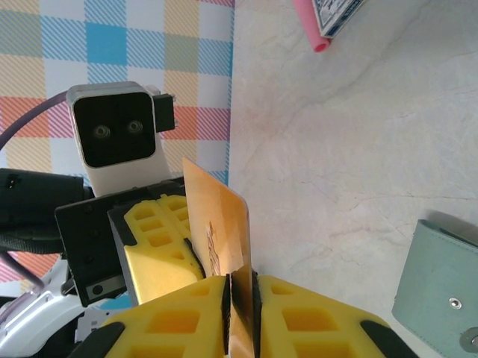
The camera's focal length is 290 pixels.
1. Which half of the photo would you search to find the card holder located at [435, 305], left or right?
right
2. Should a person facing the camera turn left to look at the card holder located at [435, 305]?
yes
